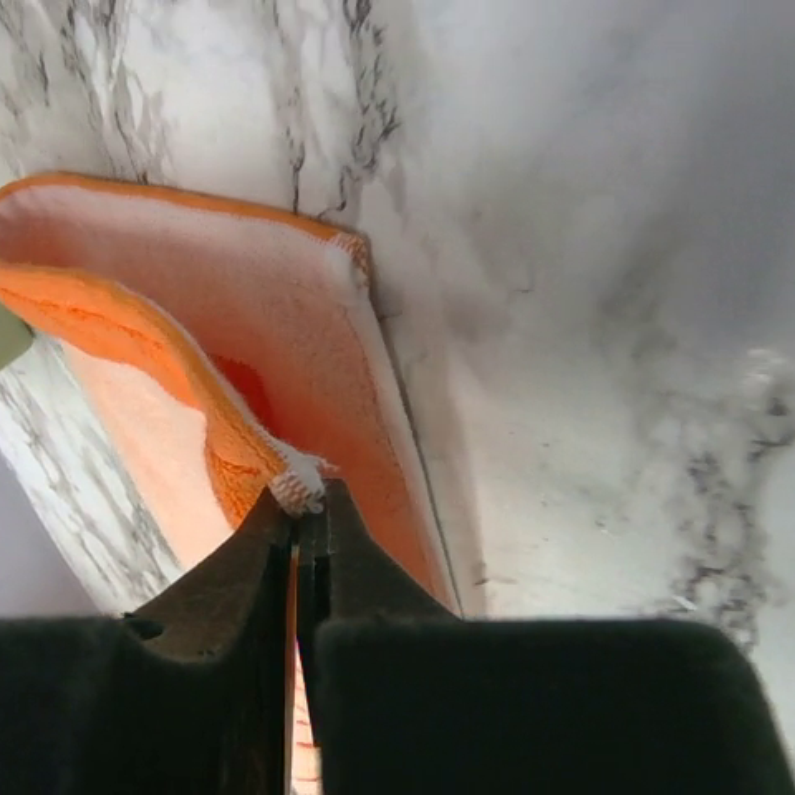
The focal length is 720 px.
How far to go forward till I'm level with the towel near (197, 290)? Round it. 6 centimeters
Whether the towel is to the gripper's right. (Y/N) N
